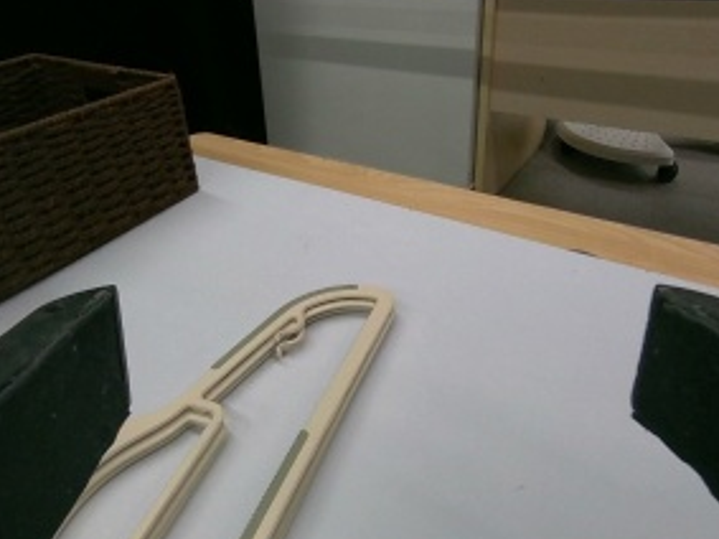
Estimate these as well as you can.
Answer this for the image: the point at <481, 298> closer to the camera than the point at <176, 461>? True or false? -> false
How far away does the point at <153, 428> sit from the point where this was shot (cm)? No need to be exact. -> 31 cm
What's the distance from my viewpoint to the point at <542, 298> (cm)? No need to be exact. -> 40 cm
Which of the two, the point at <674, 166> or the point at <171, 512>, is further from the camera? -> the point at <674, 166>
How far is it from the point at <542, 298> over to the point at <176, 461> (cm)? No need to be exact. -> 26 cm
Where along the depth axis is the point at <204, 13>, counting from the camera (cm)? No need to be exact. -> 134 cm
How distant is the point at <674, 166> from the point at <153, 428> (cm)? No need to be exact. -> 182 cm
